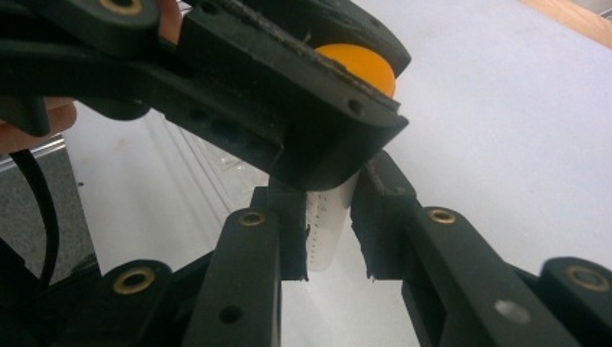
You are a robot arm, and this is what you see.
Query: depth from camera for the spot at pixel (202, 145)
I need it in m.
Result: Approximately 0.246 meters
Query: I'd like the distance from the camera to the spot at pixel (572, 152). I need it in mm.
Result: Approximately 249 millimeters
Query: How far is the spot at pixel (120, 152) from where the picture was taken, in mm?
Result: Approximately 239 millimeters
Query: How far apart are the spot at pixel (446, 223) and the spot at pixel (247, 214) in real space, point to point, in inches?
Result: Approximately 1.8 inches
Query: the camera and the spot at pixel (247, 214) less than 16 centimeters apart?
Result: Yes
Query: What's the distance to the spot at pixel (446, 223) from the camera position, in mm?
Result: Approximately 70 millimeters
